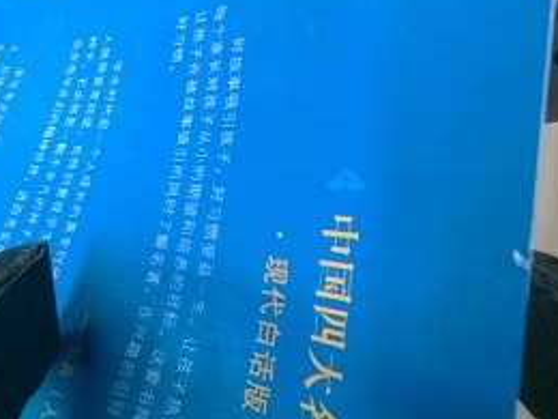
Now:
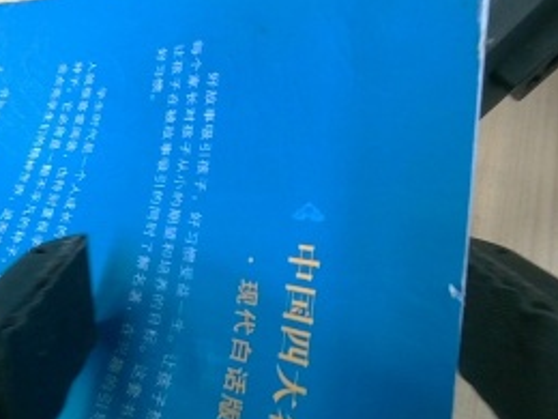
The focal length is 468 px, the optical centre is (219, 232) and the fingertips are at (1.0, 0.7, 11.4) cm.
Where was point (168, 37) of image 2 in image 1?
[190, 4]
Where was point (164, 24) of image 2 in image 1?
out of view
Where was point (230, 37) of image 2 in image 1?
out of view
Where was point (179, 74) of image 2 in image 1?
[201, 41]
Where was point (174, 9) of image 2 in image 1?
out of view
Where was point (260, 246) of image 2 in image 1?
[290, 219]
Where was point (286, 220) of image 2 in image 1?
[319, 190]
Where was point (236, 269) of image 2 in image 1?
[263, 245]
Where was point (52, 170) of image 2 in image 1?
[67, 149]
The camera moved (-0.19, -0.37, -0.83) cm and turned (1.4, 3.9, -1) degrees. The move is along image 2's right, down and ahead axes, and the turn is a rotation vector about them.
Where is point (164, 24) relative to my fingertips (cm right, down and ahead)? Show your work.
Same point in image 1: out of view, so can't triangulate
Estimated depth ≈ 12.7 cm
Right of the camera = (x - centre x) × depth / focal length = (164 - 219) × 12.7 / 468 = -1.5 cm
Down from the camera = (y - centre y) × depth / focal length = (24 - 232) × 12.7 / 468 = -5.6 cm
From the fingertips = (right, down, depth) - fingertips = (-1.5, -5.6, 12.7) - (1.0, 0.7, 11.4) = (-2.5, -6.3, 1.3) cm
Would the fingertips close on that exact spot? no
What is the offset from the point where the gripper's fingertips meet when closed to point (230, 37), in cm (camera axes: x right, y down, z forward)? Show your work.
Same point in image 1: out of view, so can't triangulate
Estimated depth ≈ 11.6 cm
Right of the camera = (x - centre x) × depth / focal length = (230 - 219) × 11.6 / 468 = 0.3 cm
Down from the camera = (y - centre y) × depth / focal length = (37 - 232) × 11.6 / 468 = -4.8 cm
From the fingertips = (right, down, depth) - fingertips = (0.3, -4.8, 11.6) - (1.0, 0.7, 11.4) = (-0.7, -5.5, 0.2) cm
Would the fingertips close on that exact spot? no
